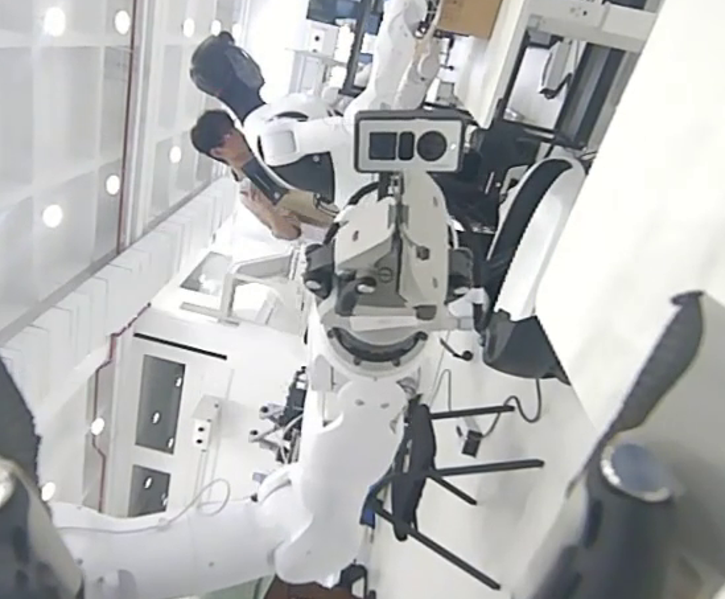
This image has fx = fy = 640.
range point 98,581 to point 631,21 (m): 1.66
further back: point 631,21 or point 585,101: point 585,101
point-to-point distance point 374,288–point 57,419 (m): 5.78
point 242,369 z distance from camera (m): 5.72
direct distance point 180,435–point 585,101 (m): 4.76
